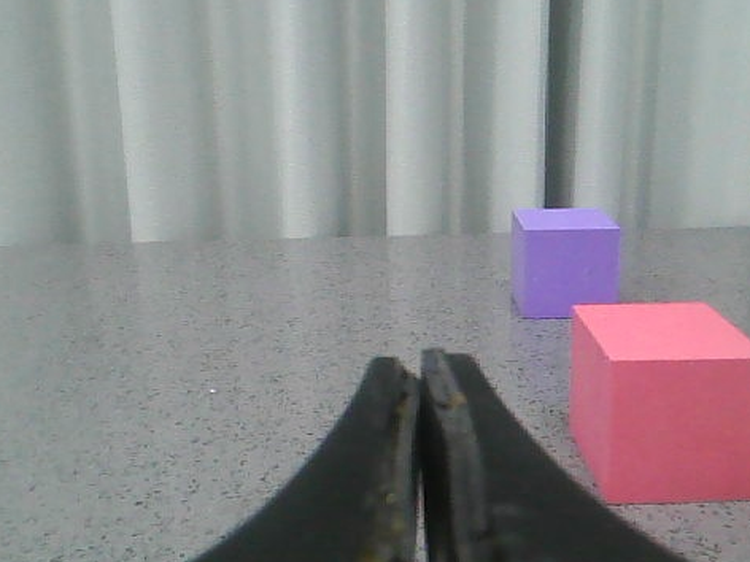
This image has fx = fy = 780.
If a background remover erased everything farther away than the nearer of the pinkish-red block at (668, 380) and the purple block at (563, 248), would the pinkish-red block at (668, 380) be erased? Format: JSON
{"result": "no"}

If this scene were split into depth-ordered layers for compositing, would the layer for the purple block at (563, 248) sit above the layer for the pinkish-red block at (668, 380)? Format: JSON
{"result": "no"}

